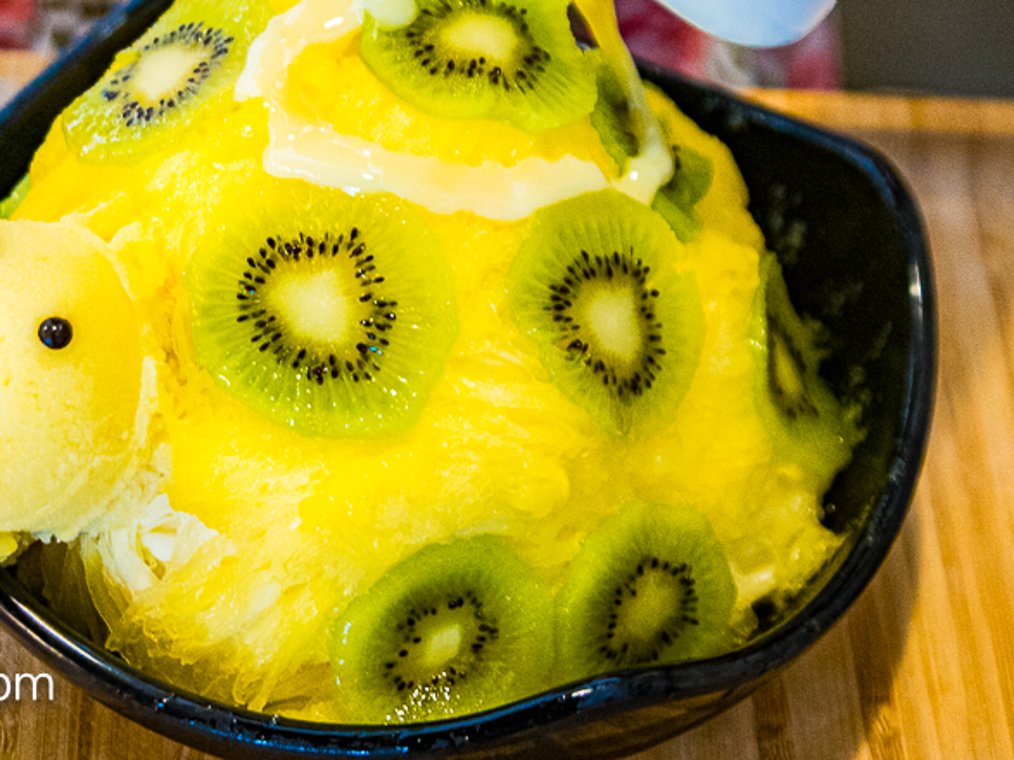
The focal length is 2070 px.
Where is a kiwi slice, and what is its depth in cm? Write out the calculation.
Pixel: (323, 308)
Edge pixels: (199, 249), (444, 367)
Apparent span = √((444 - 199)² + (367 - 249)²) = 272 px
Actual span ≈ 4.8 cm
Depth = focal length · actual span / apparent span = 2070 · 4.8 / 272 = 36.5 cm
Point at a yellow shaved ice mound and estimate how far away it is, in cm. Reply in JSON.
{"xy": [270, 493], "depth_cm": 35.6}
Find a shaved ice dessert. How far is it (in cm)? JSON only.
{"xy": [365, 354], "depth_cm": 36.3}
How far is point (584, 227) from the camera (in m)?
0.381
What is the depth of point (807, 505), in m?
0.404
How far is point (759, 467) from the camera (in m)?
0.395
